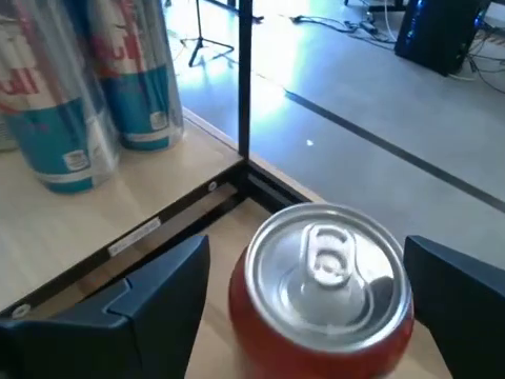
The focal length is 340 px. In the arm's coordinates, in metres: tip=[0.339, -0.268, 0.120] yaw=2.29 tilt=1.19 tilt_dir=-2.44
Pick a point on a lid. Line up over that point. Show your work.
Lid: at (324, 262)
Where the gripper would land: (316, 252)
Error right in the image ~ 0.003 m
Error up in the image ~ -0.003 m
Image right, in the arm's axes = (cos(yaw), sin(yaw)) = (cos(2.29), sin(2.29)) = (-0.659, 0.752)
Image up, in the arm's axes = (-sin(yaw), cos(yaw)) = (-0.752, -0.659)
Move = error right * image right + error up * image up = 0.003 * (-0.659, 0.752) + (-0.003) * (-0.752, -0.659) = (0.000, 0.004) m
New position = tip + move = (0.339, -0.268) + (0.000, 0.004) = (0.339, -0.264) m
Distance to move = sqrt(0.000**2 + 0.004**2) = 0.004 m
Already lined up (within 0.02 m)? 0.004 < 0.02, so yes
